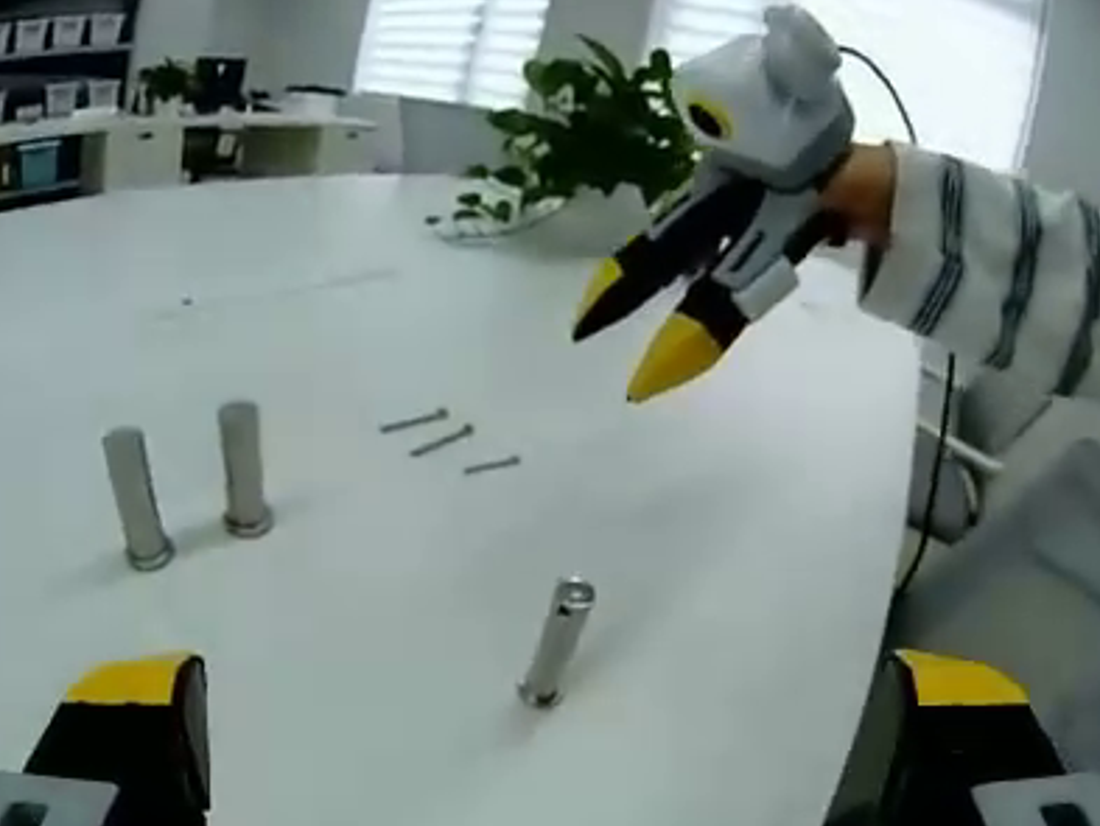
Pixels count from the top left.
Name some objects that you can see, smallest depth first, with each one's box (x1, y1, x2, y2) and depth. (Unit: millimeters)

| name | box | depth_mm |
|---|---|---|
| metal cylinder | [518, 577, 596, 708] | 192 |
| metal cylinder | [101, 426, 174, 571] | 221 |
| metal cylinder | [218, 400, 274, 538] | 258 |
| green potted plant | [453, 36, 694, 232] | 817 |

